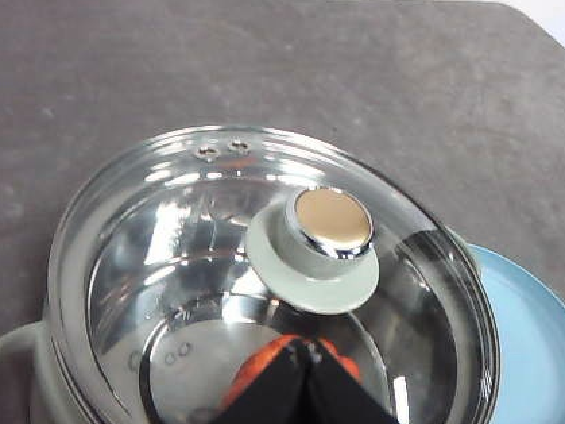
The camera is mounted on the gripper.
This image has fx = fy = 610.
The approach depth from the fingertips to the lid near (166,295) is about twenty-one centimetres.
The side offset from the fingertips to the lid near (166,295) works out to eight centimetres left.
